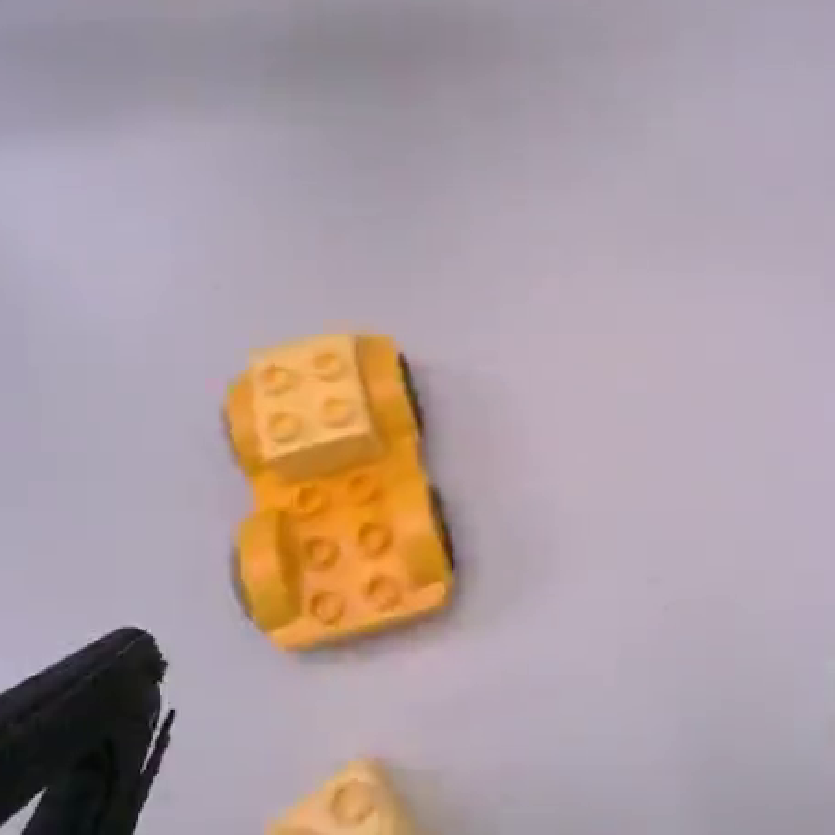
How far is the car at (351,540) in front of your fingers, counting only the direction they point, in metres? 0.099
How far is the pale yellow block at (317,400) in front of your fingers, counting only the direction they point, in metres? 0.117
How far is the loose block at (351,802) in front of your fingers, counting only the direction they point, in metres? 0.046
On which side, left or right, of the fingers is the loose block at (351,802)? left
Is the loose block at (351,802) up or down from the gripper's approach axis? down
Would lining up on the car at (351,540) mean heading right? no
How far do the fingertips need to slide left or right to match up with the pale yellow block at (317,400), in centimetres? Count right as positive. -5.4
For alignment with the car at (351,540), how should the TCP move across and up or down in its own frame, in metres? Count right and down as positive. (-0.044, 0.054)
